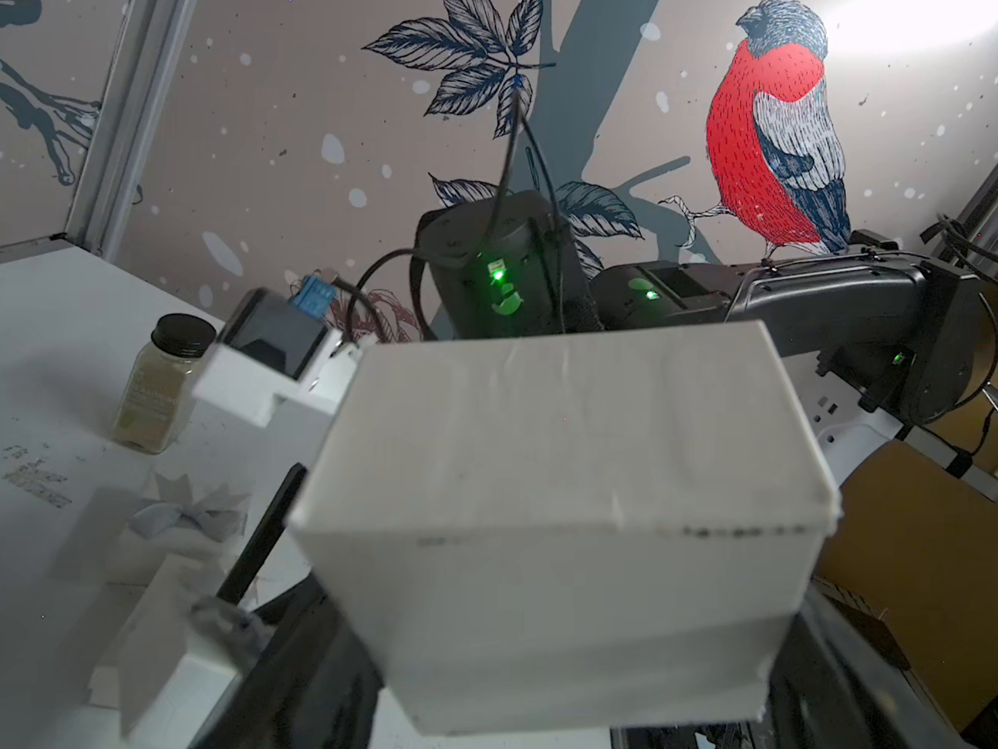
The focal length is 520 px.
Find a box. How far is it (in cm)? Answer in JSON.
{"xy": [566, 511], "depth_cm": 6.6}
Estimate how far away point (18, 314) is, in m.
0.49
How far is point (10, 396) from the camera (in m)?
0.42
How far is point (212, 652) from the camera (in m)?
0.17
